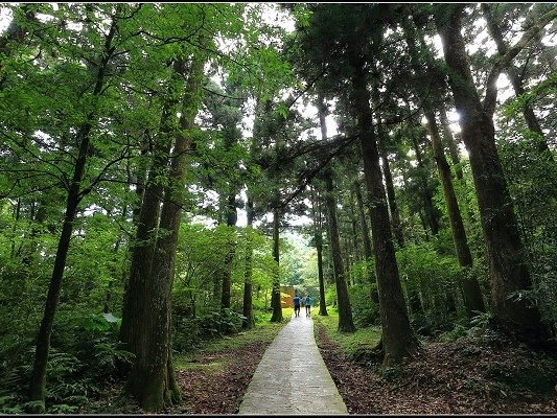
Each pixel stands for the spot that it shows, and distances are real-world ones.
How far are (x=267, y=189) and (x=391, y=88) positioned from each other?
3.56m

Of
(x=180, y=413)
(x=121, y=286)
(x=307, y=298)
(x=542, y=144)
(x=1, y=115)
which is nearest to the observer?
(x=1, y=115)

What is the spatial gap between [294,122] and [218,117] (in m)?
5.09

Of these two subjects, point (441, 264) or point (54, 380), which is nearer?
point (54, 380)

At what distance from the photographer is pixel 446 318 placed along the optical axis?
1007 centimetres

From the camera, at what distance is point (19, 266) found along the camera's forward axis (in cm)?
551

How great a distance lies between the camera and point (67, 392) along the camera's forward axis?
4681 millimetres

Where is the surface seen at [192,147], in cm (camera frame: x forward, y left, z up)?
(498, 128, 92)

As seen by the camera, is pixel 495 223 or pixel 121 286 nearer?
pixel 495 223

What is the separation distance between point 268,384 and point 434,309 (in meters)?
7.18

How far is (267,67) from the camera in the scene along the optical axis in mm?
4387

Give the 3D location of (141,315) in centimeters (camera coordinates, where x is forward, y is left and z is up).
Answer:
(552, 227, -176)

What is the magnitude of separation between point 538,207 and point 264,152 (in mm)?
5889

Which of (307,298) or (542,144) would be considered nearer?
(542,144)

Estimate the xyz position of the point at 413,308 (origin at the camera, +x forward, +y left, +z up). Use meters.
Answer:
(12.52, -5.18, -3.83)

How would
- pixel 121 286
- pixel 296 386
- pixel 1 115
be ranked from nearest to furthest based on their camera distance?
pixel 1 115 → pixel 296 386 → pixel 121 286

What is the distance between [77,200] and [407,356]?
19.9 ft

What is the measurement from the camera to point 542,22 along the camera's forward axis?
6052mm

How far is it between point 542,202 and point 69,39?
22.0ft

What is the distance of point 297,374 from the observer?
6.51 m

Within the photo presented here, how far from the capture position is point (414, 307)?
12562mm

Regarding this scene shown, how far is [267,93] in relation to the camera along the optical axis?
5.00 metres

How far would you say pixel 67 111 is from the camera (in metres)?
3.55
